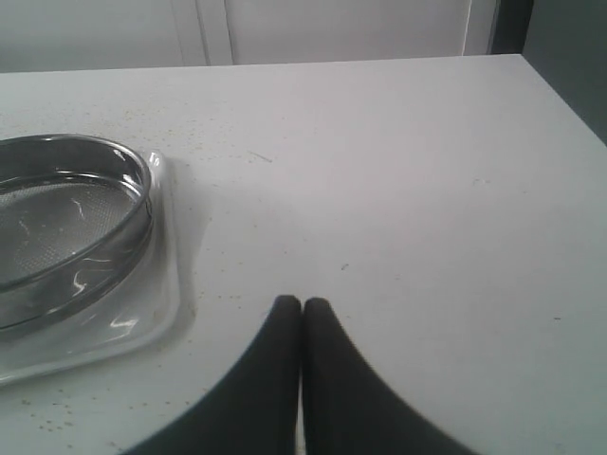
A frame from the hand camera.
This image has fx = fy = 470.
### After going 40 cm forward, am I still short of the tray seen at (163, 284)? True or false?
false

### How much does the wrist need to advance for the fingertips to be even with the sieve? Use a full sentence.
The gripper's remaining advance to be level with the sieve is 27.1 cm.

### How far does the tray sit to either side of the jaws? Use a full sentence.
Seen from the wrist camera, the tray is offset from the fingertips by 10.0 cm left.

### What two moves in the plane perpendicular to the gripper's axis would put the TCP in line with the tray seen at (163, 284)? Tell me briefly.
Move the gripper 10.0 cm left and 10.2 cm down.

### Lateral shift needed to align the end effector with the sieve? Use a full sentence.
To be in line with the sieve, the fingertips should slide 19.5 cm left.

